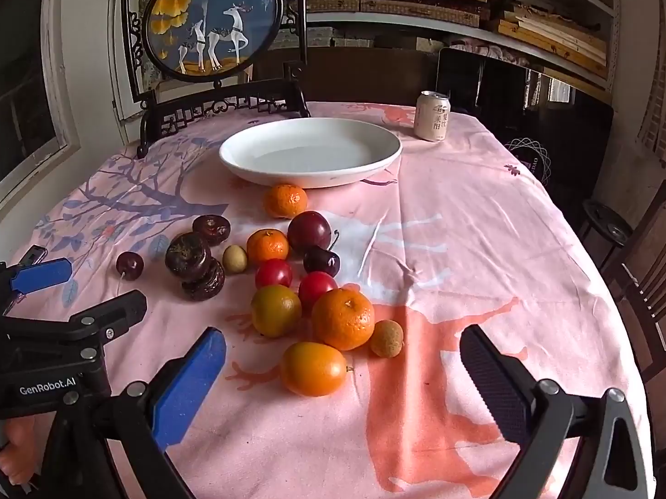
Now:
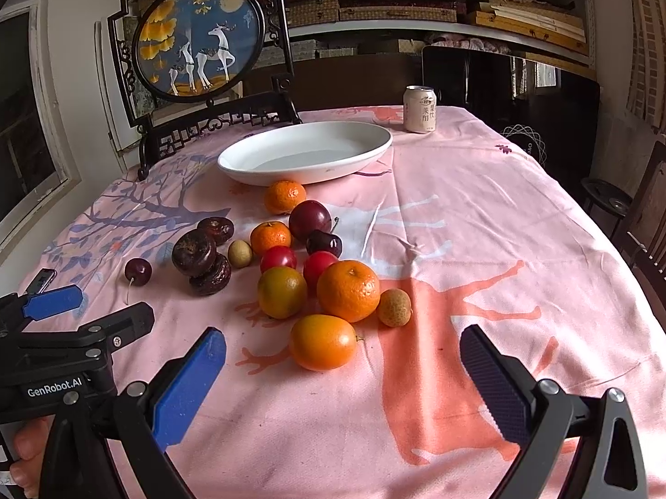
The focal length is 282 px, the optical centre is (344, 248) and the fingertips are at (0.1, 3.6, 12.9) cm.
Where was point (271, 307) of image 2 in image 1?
[264, 327]
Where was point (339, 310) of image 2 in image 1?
[332, 340]
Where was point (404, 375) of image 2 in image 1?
[389, 407]
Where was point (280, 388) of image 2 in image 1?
[268, 407]
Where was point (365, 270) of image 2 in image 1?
[362, 303]
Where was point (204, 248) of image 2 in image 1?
[199, 254]
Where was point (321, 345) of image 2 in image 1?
[311, 372]
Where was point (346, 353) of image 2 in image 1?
[336, 383]
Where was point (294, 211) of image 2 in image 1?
[294, 220]
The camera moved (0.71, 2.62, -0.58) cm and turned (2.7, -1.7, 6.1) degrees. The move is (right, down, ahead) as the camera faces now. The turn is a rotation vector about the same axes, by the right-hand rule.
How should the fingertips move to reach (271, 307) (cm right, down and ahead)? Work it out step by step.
Match in image 1: (264, 327)
Lens distortion: small
Without the rotation = (264, 327) rotated by (-2.7, 1.7, -6.1) degrees = (281, 349)
Disparity in y = 349 - 307 = 42 px
Pixels from centre = 349 - 248 = 101 px
Depth = (focal length · move down - pixels from centre · move ahead) / disparity = (282 · 2.62 - 101 · (-0.58)) / 42 = (738.84 - (-58.58)) / 42 = 797.42 / 42 = 19.0 cm
Right of the camera ≈ -5.1 cm
Down from the camera ≈ 4.2 cm
From the fingertips = (right, down, depth) - fingertips = (-5.1, 4.2, 19.0) - (0.1, 3.6, 12.9) = (-5.2, 0.6, 6.1) cm
Between the fingers? no
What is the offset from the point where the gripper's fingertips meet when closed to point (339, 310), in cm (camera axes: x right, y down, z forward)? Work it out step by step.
Match in image 1: (332, 340)
Lens distortion: small
Without the rotation = (332, 340) rotated by (-2.7, 1.7, -6.1) degrees = (351, 355)
Disparity in y = 355 - 310 = 45 px
Pixels from centre = 355 - 248 = 107 px
Depth = (focal length · move down - pixels from centre · move ahead) / disparity = (282 · 2.62 - 107 · (-0.58)) / 45 = (738.84 - (-62.06)) / 45 = 800.9 / 45 = 17.8 cm
Right of the camera = (x - centre x) · depth / focal length = (339 - 344) · 17.8 / 282 = -0.3 cm
Down from the camera = (y - centre y) · depth / focal length = (310 - 248) · 17.8 / 282 = 3.9 cm
From the fingertips = (right, down, depth) - fingertips = (-0.3, 3.9, 17.8) - (0.1, 3.6, 12.9) = (-0.4, 0.3, 4.9) cm
Between the fingers? no
